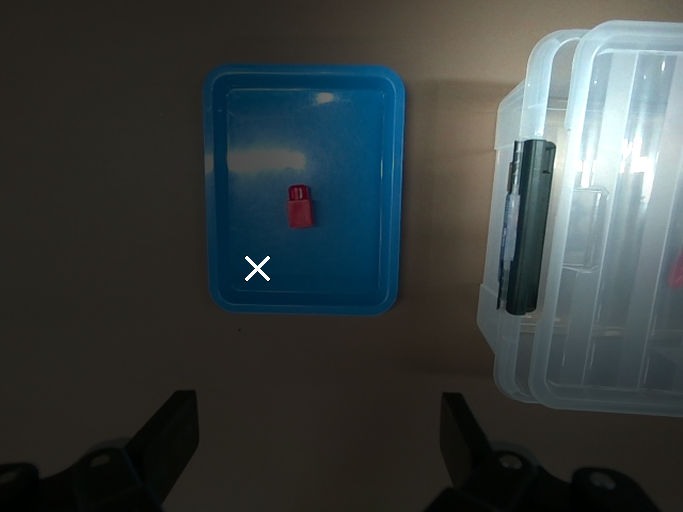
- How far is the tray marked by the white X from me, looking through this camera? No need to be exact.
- 60 cm, roughly.
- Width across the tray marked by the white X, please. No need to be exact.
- Probably around 27 cm.
